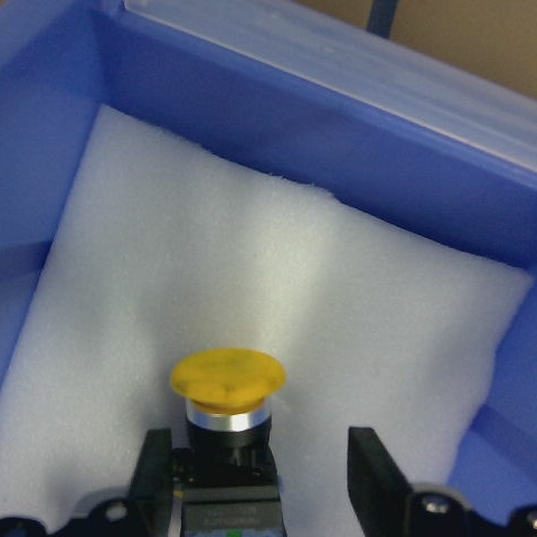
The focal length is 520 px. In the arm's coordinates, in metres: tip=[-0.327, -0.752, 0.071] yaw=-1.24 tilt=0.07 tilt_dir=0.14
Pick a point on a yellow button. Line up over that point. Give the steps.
Yellow button: at (226, 383)
Spot straight below the gripper: (256, 442)
Error right in the picture: about -0.009 m
Error up in the picture: about 0.019 m
Picture right, in the arm's axes = (cos(yaw), sin(yaw)) = (cos(-1.24), sin(-1.24)) = (0.325, -0.946)
Picture up, in the arm's axes = (-sin(yaw), cos(yaw)) = (0.946, 0.325)
Move = error right * picture right + error up * picture up = -0.009 * (0.325, -0.946) + 0.019 * (0.946, 0.325) = (0.015, 0.015) m
Target = tip + move = (-0.327, -0.752) + (0.015, 0.015) = (-0.312, -0.737) m
Length of the move = sqrt(0.015^2 + 0.015^2) = 0.021 m
Already lined up (within 0.02 m)? 0.021 >= 0.02, so no
